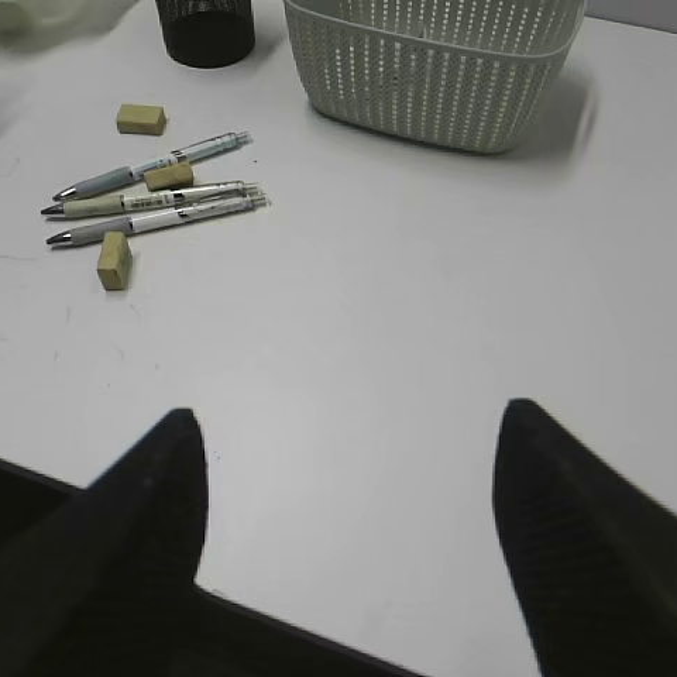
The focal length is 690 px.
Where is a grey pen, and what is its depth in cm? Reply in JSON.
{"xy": [122, 177], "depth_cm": 48.8}
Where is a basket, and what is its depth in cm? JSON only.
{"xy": [457, 74], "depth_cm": 46.1}
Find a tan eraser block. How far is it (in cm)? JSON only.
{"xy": [114, 261], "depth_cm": 42.0}
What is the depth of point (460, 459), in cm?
36.6
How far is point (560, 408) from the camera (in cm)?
38.5
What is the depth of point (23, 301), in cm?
42.9
